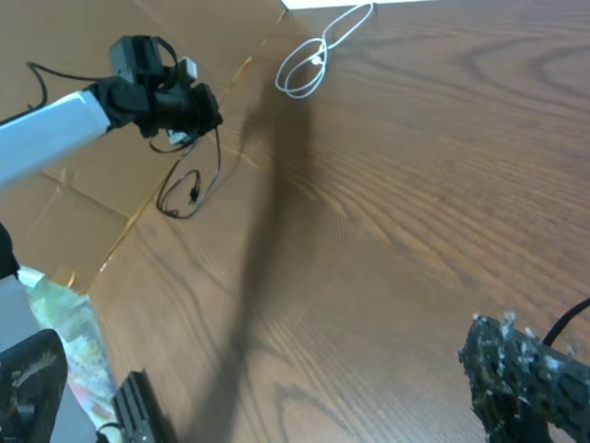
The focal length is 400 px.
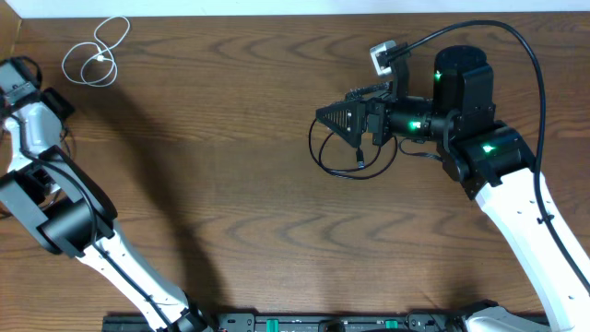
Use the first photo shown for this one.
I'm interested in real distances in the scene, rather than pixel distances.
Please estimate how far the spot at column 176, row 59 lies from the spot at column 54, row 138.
16.6 inches
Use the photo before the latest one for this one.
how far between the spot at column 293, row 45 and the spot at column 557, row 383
33.0 inches
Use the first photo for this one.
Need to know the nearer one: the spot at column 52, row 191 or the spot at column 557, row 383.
The spot at column 557, row 383
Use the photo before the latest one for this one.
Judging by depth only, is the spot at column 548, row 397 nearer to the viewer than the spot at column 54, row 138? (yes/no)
Yes
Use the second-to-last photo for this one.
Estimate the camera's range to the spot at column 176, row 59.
29.9 inches
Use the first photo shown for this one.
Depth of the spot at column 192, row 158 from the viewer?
33.8 inches
